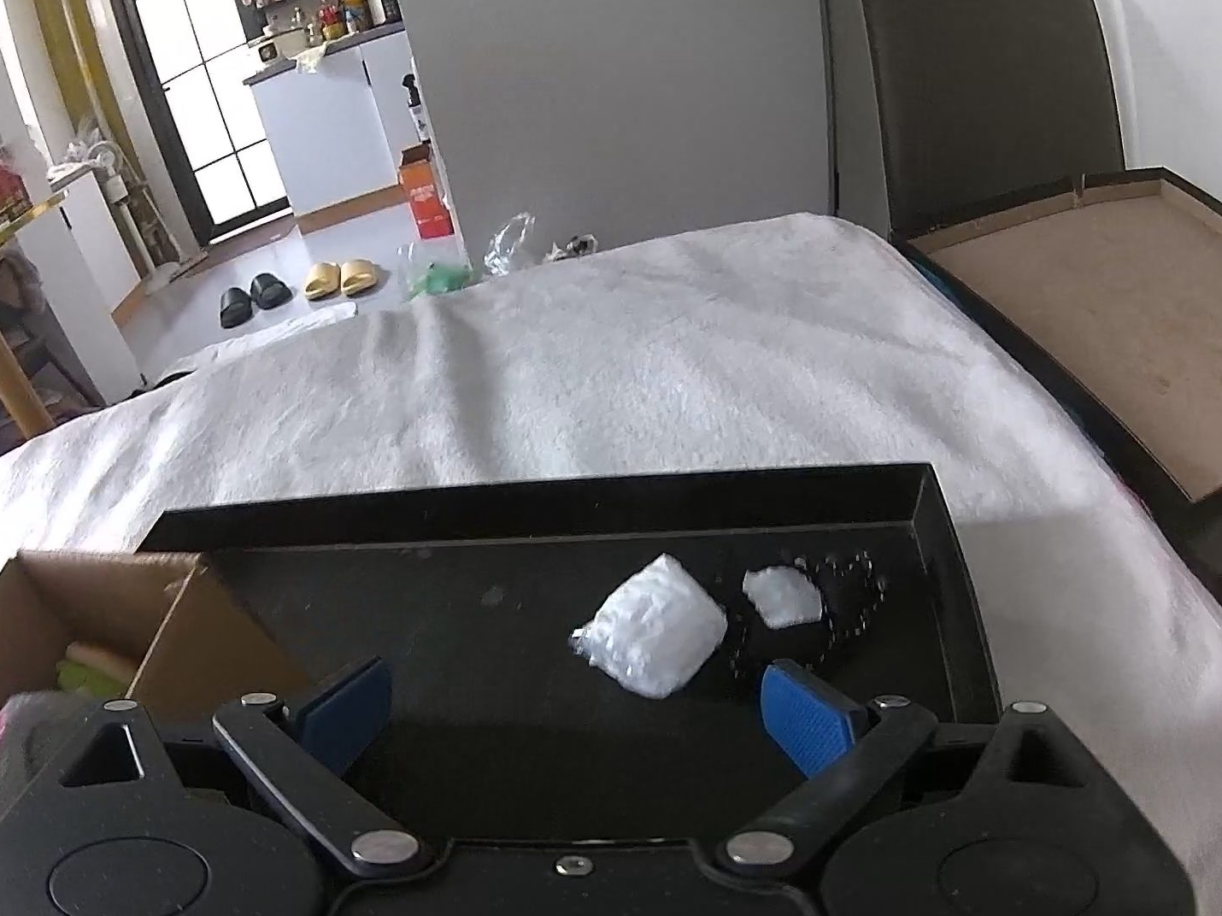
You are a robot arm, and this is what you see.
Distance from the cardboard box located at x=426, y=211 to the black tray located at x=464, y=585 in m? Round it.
Approximately 1.86 metres
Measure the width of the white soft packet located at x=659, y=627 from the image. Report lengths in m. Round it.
Approximately 0.04 metres
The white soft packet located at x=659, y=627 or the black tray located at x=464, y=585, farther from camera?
The black tray
